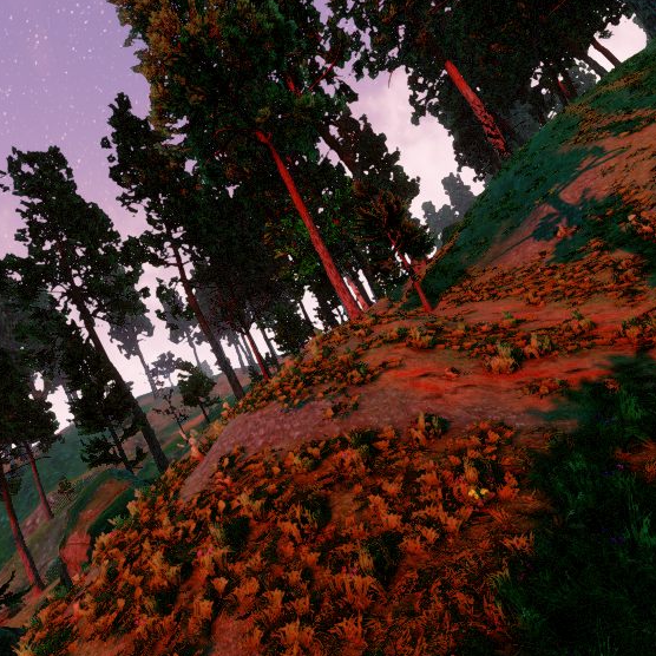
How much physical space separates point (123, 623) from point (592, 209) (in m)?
18.2

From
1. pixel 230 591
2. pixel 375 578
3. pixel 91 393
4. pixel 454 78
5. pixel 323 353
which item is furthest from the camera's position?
pixel 454 78

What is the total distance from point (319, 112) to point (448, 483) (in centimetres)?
1749

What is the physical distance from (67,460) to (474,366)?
80.3m

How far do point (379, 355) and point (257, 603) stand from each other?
571cm

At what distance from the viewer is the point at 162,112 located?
56.7 ft

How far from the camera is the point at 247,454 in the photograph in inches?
296

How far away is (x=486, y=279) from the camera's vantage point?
1648cm

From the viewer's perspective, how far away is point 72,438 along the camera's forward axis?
74.7 m

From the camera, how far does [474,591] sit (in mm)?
3153

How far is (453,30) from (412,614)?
74.7 metres

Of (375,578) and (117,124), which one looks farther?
(117,124)

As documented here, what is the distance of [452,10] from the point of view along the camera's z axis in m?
57.2

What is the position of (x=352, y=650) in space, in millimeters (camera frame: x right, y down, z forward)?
(199, 2728, 3260)

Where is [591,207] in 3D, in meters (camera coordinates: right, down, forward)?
(10.13, -4.67, 14.90)

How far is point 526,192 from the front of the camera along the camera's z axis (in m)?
18.6

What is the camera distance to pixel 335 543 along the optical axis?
450 centimetres

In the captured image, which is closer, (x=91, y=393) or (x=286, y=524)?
(x=286, y=524)

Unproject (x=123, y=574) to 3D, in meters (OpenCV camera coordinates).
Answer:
(-3.67, 4.40, 6.69)

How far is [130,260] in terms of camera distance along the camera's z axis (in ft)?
115

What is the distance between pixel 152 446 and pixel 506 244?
107ft

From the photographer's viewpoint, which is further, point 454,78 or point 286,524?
point 454,78

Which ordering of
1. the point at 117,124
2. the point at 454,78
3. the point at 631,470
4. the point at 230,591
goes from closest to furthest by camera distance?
the point at 631,470 < the point at 230,591 < the point at 117,124 < the point at 454,78
